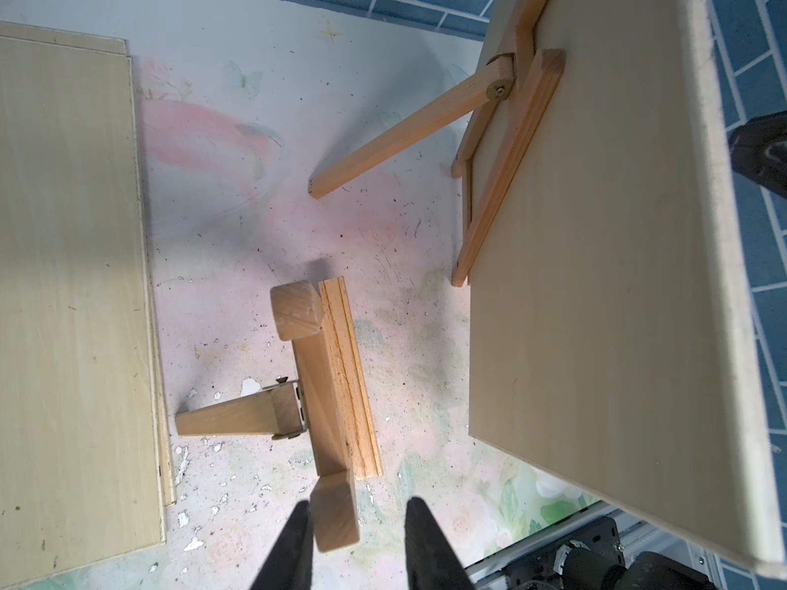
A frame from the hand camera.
Operator: Measured only along the gripper's pointing direction, how far away from the fingertips is the plywood board at (31,482) in mm? No need to be exact. Digits only.
Robot: 124
Operator: does the gripper's pointing line pass within 50 millimeters of the wooden easel at (313,318)
Write 1 for yes and 0 for no.
Robot: 1
Operator: What's the left-right separation from the fingertips to the plywood board at (31,482) in mm? No need to be exact. Digits only. Use signs: + is right.
Robot: -273
